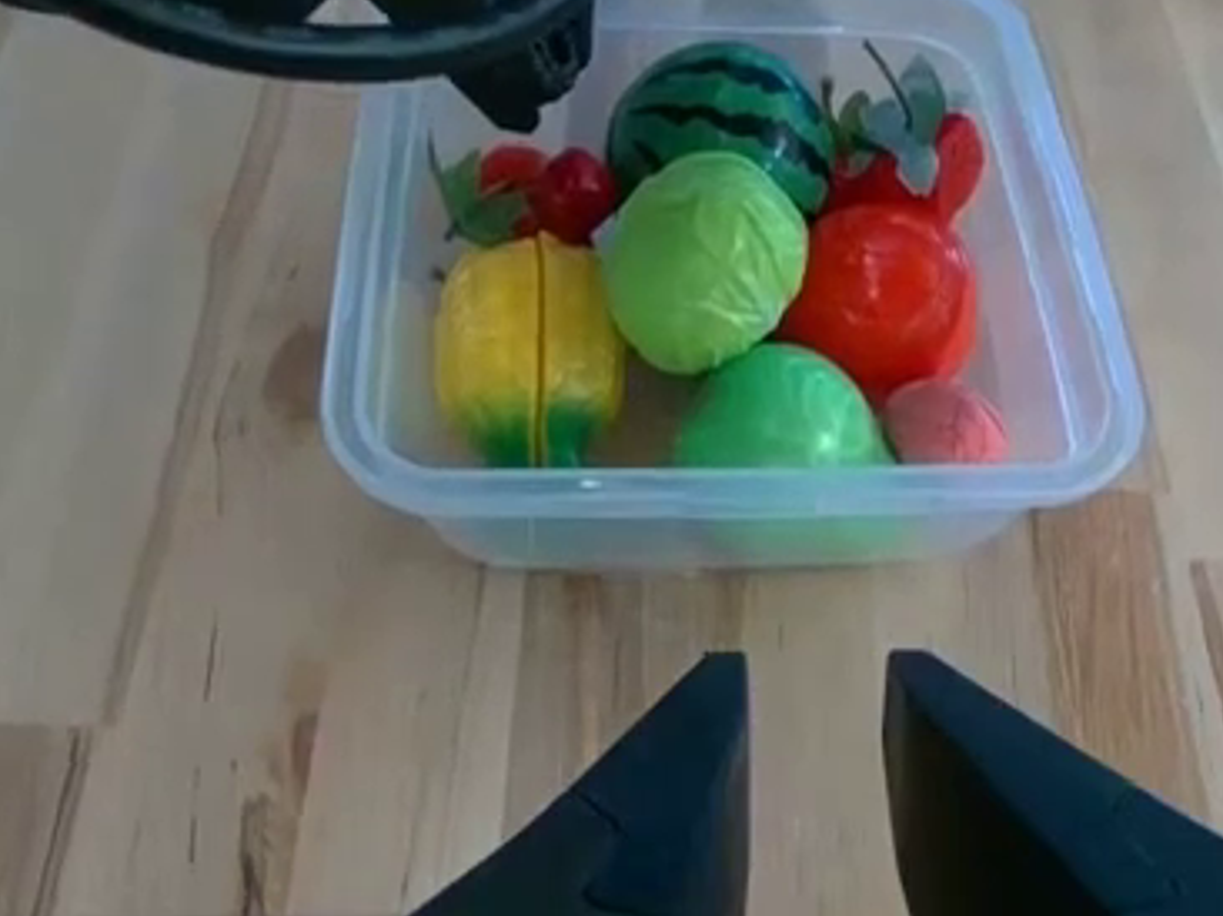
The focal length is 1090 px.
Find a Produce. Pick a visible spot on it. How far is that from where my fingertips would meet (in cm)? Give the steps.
Where the fingertips would meet: at (823, 704), depth ≈ 10.9 cm
Produce: at (703, 252), depth ≈ 24.4 cm
Forward = object depth − fingertip depth = 24.4 − 10.9 = 13.5 cm
Right of the fingertips ≈ -1.4 cm
Down from the fingertips ≈ -7.8 cm
Distance = √(forward² + right² + down²) = √(13.5² + (-1.4)² + (-7.8)²) = 15.7 cm
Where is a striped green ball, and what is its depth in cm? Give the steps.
Location: (720, 101)
Edge pixels: (618, 111), (830, 134)
Size in pixels = √((830 − 618)² + (134 − 111)²) = 213 px
Real size ≈ 5.7 cm
Depth = focal length × real size / size in pixels = 1090 × 5.7 / 213 = 29.2 cm
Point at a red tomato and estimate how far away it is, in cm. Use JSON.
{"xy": [883, 309], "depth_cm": 27.1}
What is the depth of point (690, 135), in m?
0.276
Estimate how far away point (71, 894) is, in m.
0.229
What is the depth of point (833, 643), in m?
0.276
